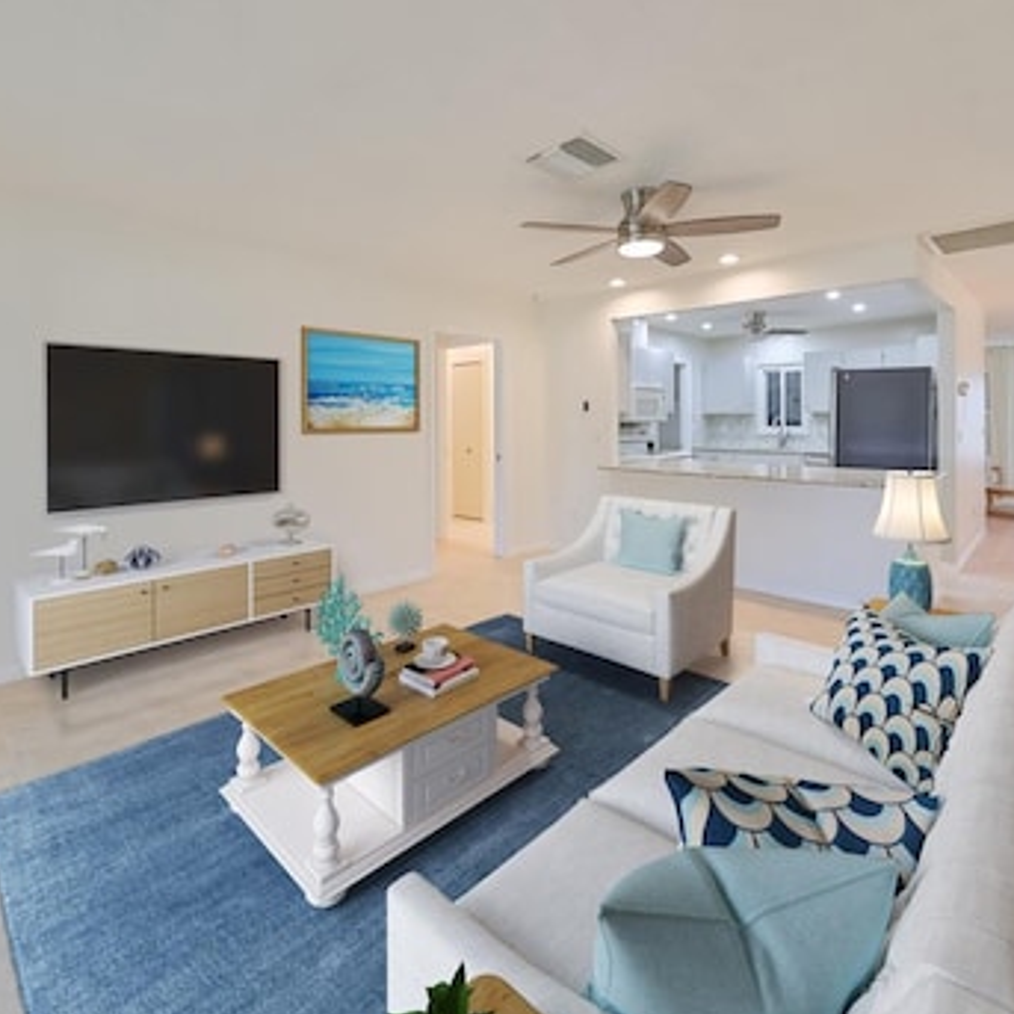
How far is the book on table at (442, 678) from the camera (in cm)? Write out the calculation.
Edge pixels: (398, 682), (479, 673)
Actual size ≈ 27.2 cm
Size in pixels = √((479 − 398)² + (682 − 673)²) = 81 px
Focal length ≈ 650 px
Distance = focal length × actual size ÷ size in pixels = 650 × 27.2 ÷ 81 = 218.3 cm
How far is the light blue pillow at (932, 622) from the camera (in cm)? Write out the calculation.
Edge pixels: (882, 611), (994, 637)
Actual size ≈ 33.9 cm
Size in pixels = √((994 − 882)² + (637 − 611)²) = 115 px
Distance = focal length × actual size ÷ size in pixels = 650 × 33.9 ÷ 115 = 191.6 cm
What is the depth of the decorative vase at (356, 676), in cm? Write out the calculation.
Edge pixels: (354, 627), (361, 725)
Actual size ≈ 30.2 cm
Size in pixels = √((361 − 354)² + (725 − 627)²) = 98 px
Distance = focal length × actual size ÷ size in pixels = 650 × 30.2 ÷ 98 = 200.3 cm
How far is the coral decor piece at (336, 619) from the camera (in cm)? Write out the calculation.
Edge pixels: (313, 634), (358, 594)
Actual size ≈ 20.0 cm
Size in pixels = √((358 − 313)² + (634 − 594)²) = 60 px
Distance = focal length × actual size ÷ size in pixels = 650 × 20.0 ÷ 60 = 216.7 cm
